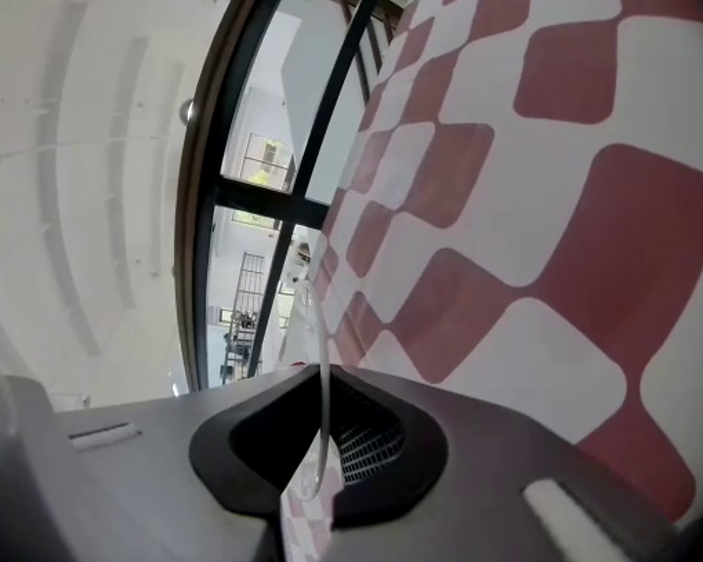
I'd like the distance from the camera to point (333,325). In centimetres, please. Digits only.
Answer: 28.0
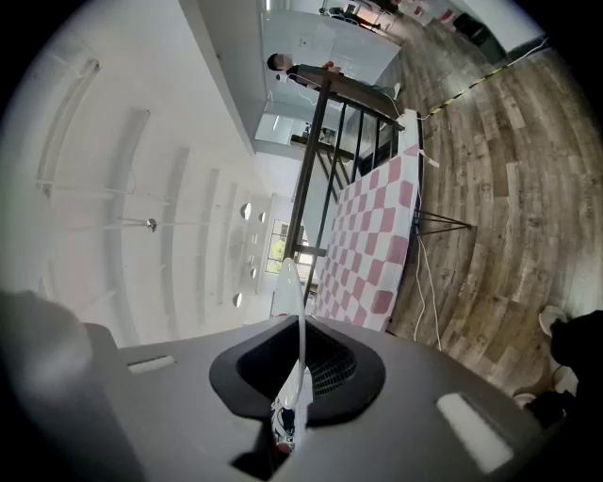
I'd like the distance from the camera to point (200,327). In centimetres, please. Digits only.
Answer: 390.8
